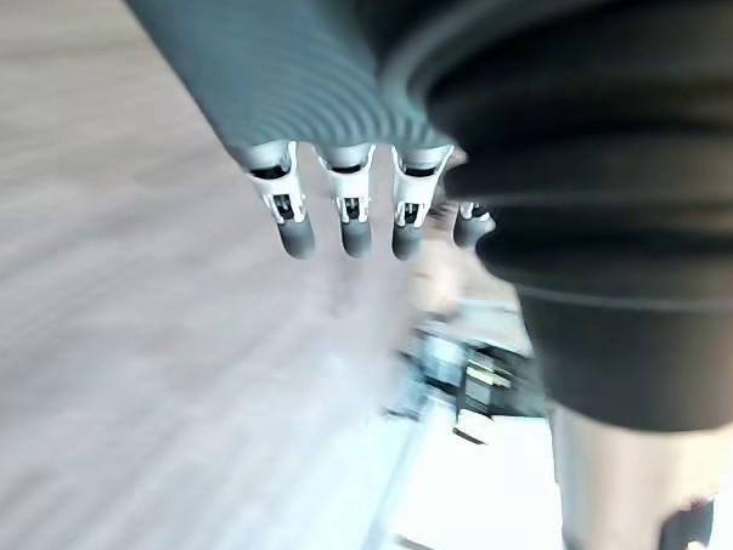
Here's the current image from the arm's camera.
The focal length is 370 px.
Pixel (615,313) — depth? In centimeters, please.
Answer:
7.9cm.
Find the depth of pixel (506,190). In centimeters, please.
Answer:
6.7cm.
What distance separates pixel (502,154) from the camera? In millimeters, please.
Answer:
66mm.
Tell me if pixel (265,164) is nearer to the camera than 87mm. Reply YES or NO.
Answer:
NO.
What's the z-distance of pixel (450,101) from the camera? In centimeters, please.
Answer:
6.5cm.
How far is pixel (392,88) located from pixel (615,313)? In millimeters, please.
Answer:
66mm.
